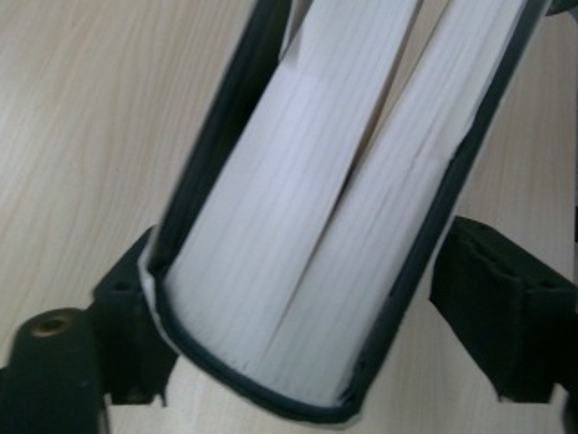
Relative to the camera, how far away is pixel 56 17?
0.351 m

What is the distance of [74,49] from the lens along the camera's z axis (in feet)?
1.114

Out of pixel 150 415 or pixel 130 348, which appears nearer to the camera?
pixel 130 348

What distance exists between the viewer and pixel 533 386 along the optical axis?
7.3 cm

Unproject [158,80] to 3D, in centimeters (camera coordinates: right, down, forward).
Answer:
(-11.1, -11.6, 32.9)

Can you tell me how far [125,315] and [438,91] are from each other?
7.9 cm

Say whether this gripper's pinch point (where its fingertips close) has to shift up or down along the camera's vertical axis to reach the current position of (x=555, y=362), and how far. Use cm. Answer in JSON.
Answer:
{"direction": "down", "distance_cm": 1.9}

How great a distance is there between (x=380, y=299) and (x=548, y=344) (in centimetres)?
3.1

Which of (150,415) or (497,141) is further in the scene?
(497,141)

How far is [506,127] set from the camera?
309 mm

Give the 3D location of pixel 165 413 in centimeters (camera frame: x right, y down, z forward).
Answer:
(-8.0, 12.6, 24.8)

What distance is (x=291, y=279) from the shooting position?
86 millimetres

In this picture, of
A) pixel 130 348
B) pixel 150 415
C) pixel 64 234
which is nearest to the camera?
pixel 130 348

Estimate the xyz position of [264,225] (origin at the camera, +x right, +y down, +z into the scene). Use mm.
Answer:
(-5, 2, 87)

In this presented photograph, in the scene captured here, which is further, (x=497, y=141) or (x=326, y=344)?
(x=497, y=141)

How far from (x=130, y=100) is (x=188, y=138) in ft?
0.208

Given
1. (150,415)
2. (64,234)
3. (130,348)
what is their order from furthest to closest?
(64,234), (150,415), (130,348)

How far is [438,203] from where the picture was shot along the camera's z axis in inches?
3.43

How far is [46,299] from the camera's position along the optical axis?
0.271 meters

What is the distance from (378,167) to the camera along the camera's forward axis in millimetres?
87

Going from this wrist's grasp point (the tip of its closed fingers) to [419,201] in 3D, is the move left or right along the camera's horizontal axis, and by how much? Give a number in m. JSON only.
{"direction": "right", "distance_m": 0.023}

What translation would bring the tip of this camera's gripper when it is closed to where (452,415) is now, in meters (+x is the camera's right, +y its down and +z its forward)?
(0.096, 0.117, 0.134)

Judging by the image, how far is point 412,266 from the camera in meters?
0.085

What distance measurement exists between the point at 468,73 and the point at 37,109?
0.348 m

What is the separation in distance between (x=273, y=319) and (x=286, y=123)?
0.143 ft

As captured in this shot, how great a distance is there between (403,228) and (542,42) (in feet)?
1.134

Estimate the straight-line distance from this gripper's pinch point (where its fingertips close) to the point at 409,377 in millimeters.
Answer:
185
